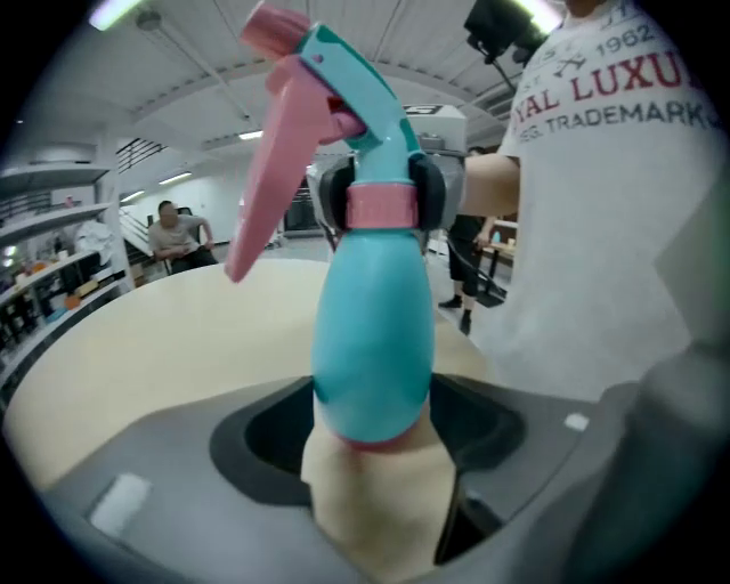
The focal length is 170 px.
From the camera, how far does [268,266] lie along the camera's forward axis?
19.52 inches

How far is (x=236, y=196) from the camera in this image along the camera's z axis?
3.793 meters

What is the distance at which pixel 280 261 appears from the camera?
0.533 metres

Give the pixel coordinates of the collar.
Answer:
[379, 207]

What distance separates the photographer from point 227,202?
3764mm

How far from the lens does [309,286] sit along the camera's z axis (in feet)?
1.311
